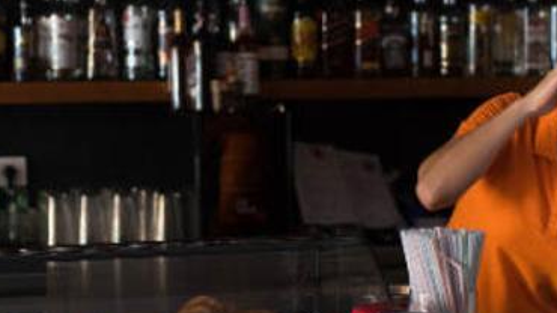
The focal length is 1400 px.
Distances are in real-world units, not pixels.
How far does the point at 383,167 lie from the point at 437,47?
0.42 m

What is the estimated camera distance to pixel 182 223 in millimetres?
3751

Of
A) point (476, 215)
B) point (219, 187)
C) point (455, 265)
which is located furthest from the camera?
point (219, 187)

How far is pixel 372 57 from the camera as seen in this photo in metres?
3.85

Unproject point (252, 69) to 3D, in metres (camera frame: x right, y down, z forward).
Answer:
(-0.07, -0.22, 3.55)

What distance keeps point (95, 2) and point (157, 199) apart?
544mm

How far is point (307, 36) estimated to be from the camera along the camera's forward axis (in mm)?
3811

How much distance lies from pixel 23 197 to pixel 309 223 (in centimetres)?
78

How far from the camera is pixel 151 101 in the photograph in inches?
144

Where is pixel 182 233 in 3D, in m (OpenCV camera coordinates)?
(-0.25, 0.21, 3.74)

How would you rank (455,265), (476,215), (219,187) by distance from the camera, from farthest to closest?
(219,187) > (476,215) > (455,265)

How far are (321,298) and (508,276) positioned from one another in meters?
0.56

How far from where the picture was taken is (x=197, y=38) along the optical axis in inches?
138

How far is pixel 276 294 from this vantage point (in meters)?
2.05

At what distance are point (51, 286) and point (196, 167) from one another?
1587 mm

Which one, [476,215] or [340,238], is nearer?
[340,238]

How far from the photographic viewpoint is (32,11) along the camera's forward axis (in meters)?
3.82

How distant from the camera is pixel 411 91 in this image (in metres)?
3.80

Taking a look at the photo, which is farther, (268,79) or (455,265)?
(268,79)

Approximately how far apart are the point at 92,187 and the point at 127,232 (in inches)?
13.5

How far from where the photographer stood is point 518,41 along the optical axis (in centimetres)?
403

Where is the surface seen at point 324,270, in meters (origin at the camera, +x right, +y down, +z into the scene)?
(0.07, 0.17, 2.06)

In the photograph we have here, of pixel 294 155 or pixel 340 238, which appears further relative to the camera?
pixel 294 155
